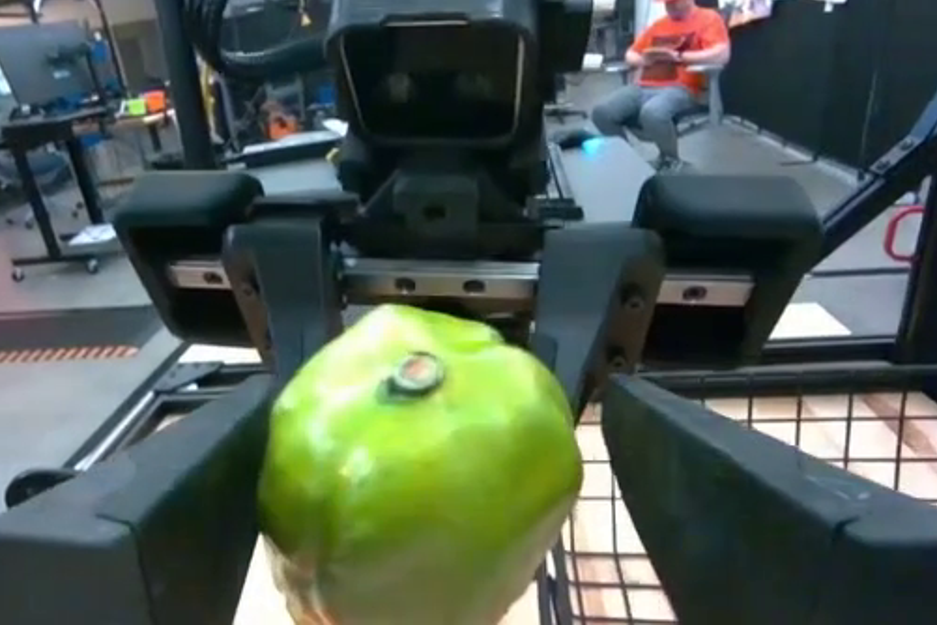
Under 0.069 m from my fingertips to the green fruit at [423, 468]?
yes
